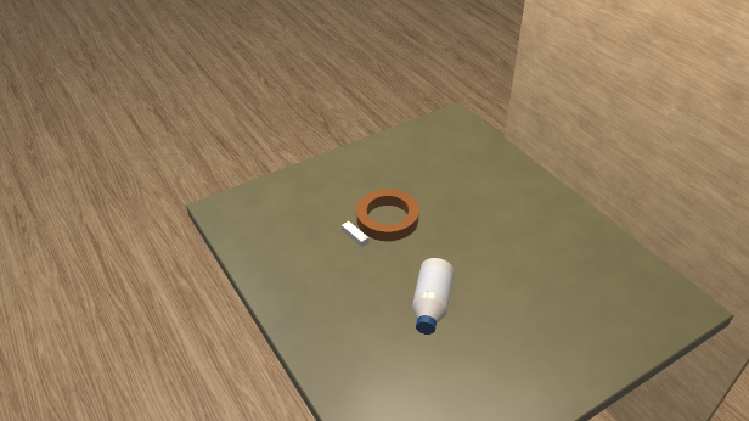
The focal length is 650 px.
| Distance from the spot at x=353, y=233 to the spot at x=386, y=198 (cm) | 10.5 |
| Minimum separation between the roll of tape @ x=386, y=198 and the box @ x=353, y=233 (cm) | 0.9 |
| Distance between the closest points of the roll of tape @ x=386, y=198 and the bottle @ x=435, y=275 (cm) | 9.7 |
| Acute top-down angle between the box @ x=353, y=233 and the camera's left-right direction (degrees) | 50 |
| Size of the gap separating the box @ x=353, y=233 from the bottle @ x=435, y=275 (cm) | 12.0 |
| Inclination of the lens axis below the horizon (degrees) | 43 |
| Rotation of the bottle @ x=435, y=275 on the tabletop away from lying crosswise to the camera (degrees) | 78 |
